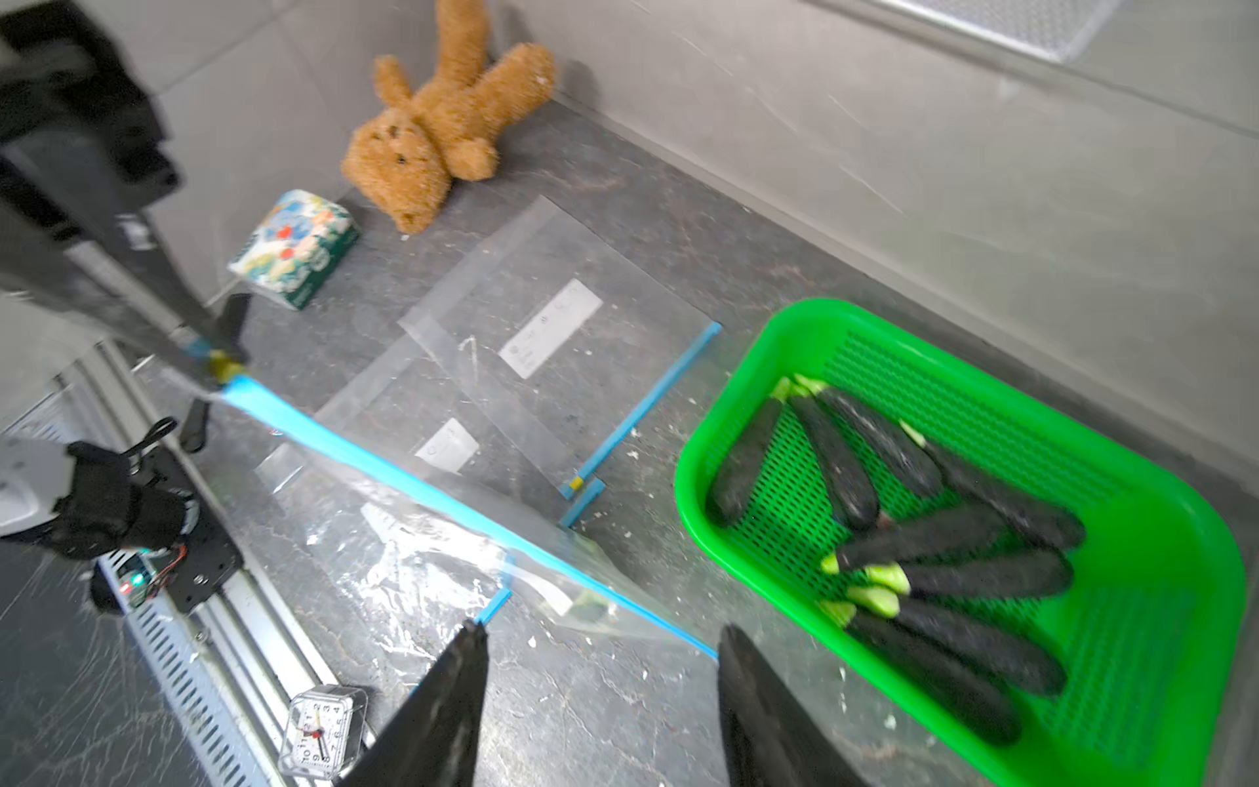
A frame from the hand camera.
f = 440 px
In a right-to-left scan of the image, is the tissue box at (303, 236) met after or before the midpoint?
after

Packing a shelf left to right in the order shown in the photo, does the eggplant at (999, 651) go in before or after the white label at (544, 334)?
after

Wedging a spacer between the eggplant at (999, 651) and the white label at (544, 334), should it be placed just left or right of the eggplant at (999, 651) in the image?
left

